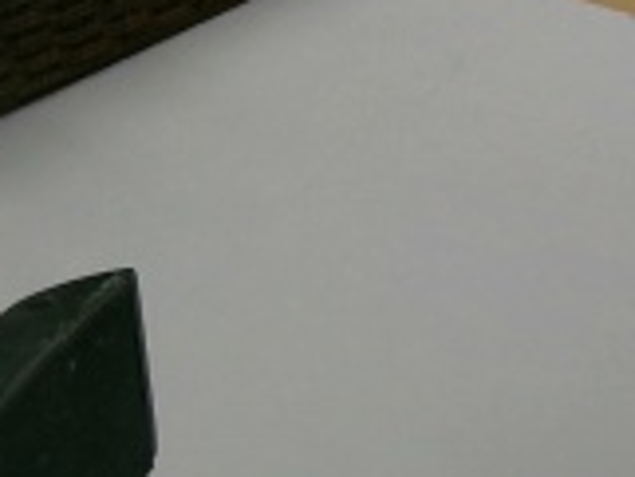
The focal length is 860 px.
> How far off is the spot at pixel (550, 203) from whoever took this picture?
Roughly 34.6 centimetres.
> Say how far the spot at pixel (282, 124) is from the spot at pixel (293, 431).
Around 19.3 centimetres.
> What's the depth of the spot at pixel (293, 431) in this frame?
The camera is 28.1 centimetres from the spot at pixel (293, 431).
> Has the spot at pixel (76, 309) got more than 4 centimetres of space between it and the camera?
yep
